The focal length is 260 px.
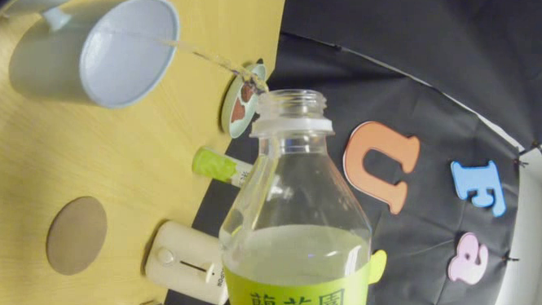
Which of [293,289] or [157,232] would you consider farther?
[157,232]

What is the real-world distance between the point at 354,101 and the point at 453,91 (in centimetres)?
48.2

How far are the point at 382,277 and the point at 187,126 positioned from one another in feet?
2.436

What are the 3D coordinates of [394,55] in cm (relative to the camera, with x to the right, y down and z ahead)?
(43.9, -45.3, 86.3)

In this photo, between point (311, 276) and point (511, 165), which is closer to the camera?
point (311, 276)

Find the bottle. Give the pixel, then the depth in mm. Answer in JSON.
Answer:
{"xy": [297, 252], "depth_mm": 84}

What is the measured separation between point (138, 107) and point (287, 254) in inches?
11.10

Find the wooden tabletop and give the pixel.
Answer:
(2, 179)

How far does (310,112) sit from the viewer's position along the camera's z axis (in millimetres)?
105

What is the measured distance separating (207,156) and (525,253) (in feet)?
5.216

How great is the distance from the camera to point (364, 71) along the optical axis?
0.899 metres

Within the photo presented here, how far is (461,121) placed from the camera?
907 mm

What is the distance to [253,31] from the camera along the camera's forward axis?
1.717 ft

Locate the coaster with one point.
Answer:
[77, 234]

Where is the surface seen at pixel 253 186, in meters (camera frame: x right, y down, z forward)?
(-0.007, 0.015, 0.104)

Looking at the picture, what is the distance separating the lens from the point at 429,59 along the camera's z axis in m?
0.816

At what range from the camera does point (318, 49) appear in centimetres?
90.7

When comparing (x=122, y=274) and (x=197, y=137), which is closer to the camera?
(x=122, y=274)

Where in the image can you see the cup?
[102,57]

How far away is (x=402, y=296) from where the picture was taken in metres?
0.661

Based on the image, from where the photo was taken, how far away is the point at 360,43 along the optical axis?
86.7 cm
